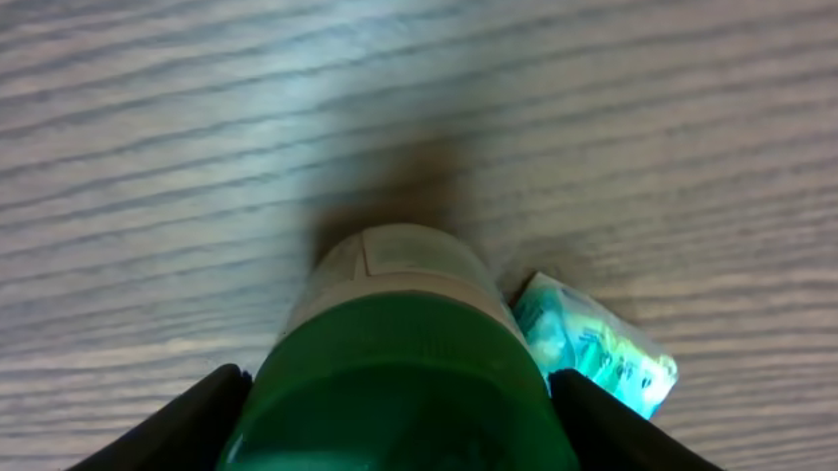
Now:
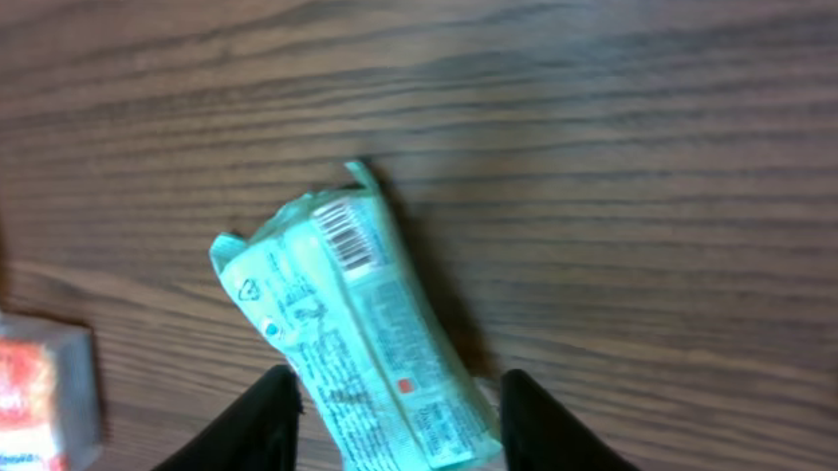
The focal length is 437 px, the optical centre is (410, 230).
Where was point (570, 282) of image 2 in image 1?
[10, 302]
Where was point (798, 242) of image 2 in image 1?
[207, 209]
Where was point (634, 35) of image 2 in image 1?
out of view
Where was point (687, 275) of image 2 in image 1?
[123, 267]
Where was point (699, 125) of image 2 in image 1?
[54, 107]
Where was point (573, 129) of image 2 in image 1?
out of view
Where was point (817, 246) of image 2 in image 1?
[225, 209]
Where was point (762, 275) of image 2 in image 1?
[192, 250]
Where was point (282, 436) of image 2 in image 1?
on the gripper
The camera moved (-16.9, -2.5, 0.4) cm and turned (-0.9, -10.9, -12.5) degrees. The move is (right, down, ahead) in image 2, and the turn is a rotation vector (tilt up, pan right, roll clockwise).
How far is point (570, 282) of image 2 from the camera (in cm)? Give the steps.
Same point in image 1: (10, 302)
Lens distortion: small
Without the rotation = (10, 302) rotated by (0.9, 10.9, 12.5) degrees = (137, 218)
Disparity in x = 137 − 570 = -433 px
Pixels from centre = 137 − 410 = -273 px
Depth = (focal length × move right − pixels from centre × move ahead) ÷ disparity = (437 × (-16.9) − (-273) × 0.4) ÷ (-433) = (-7385.3 − (-109.2)) ÷ (-433) = -7276.1 ÷ (-433) = 16.8 cm
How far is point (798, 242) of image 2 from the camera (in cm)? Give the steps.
Same point in image 1: (207, 209)
Lens distortion: small
Without the rotation = (207, 209) rotated by (0.9, 10.9, 12.5) degrees = (309, 172)
Disparity in x = 309 − 798 = -489 px
Pixels from centre = 309 − 410 = -101 px
Depth = (focal length × move right − pixels from centre × move ahead) ÷ disparity = (437 × (-16.9) − (-101) × 0.4) ÷ (-489) = (-7385.3 − (-40.4)) ÷ (-489) = -7344.9 ÷ (-489) = 15.0 cm
